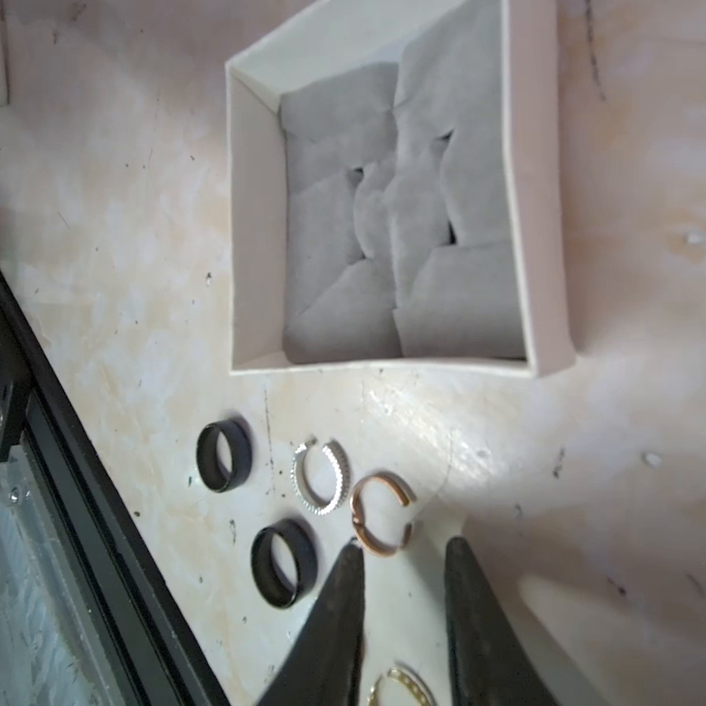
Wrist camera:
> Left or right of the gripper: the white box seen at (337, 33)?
Left
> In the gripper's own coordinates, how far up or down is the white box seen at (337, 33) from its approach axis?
Up 10.5 cm
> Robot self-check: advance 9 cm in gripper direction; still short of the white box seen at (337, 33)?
No
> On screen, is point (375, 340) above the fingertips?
Yes
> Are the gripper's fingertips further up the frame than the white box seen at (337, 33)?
No
